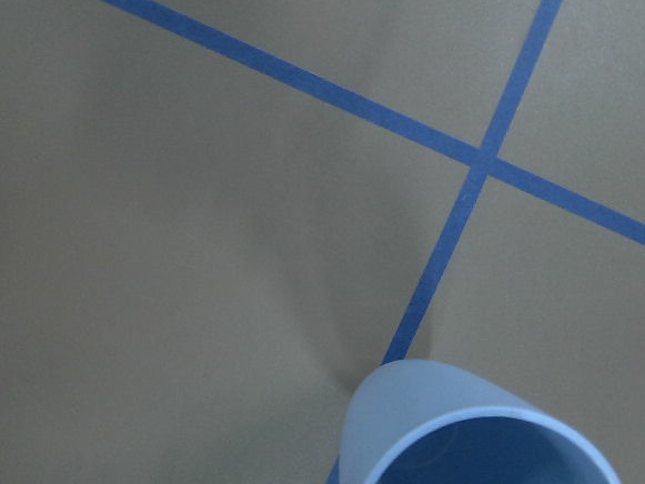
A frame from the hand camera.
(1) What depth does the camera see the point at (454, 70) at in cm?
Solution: 26.0 centimeters
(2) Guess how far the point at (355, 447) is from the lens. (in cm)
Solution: 18.5 centimeters
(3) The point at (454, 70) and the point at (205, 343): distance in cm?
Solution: 18.6 centimeters
